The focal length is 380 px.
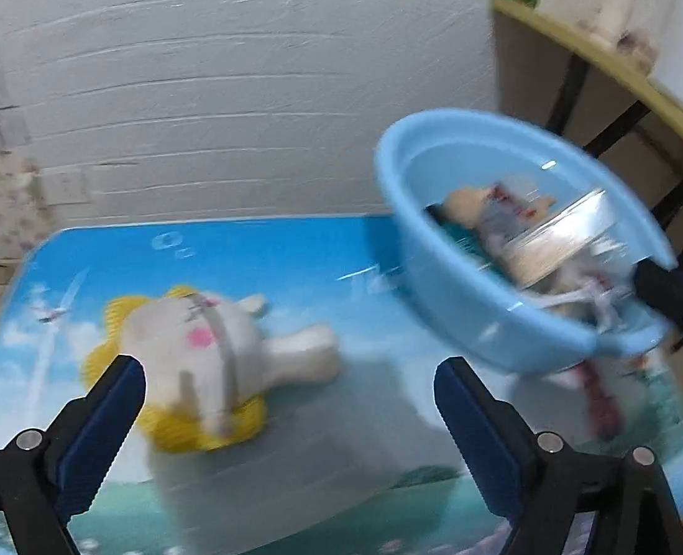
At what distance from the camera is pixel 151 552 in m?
0.142

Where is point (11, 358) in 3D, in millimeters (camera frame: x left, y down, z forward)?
(230, 63, 191)

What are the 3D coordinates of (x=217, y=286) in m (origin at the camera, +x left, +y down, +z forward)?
(0.089, 0.007, 0.266)

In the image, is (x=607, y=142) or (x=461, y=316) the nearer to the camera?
(x=461, y=316)

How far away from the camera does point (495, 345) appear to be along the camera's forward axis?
220 mm

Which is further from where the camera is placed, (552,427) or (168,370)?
(552,427)

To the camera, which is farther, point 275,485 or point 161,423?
point 275,485

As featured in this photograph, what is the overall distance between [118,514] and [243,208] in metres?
0.701

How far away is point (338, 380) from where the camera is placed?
0.762 ft

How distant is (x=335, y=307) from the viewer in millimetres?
269

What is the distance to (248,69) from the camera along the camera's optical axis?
1.826 ft

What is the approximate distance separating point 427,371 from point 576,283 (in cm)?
12.7

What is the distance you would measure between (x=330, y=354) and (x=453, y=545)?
13.5 cm

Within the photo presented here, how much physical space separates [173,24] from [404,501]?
2.167 feet

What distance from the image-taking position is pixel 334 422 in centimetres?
21.2

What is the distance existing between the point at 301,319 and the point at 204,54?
0.507 meters

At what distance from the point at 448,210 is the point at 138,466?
11.79 inches

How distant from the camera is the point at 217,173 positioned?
70.7cm

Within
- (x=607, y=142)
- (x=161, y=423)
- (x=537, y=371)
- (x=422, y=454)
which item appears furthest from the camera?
(x=607, y=142)

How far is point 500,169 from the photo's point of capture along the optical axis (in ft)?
1.095

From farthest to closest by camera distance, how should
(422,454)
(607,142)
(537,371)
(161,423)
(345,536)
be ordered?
(607,142) > (537,371) > (422,454) > (345,536) > (161,423)

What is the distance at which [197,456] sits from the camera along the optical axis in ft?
0.606

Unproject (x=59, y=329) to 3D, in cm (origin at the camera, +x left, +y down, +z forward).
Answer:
(19.8, 4.1, 21.6)
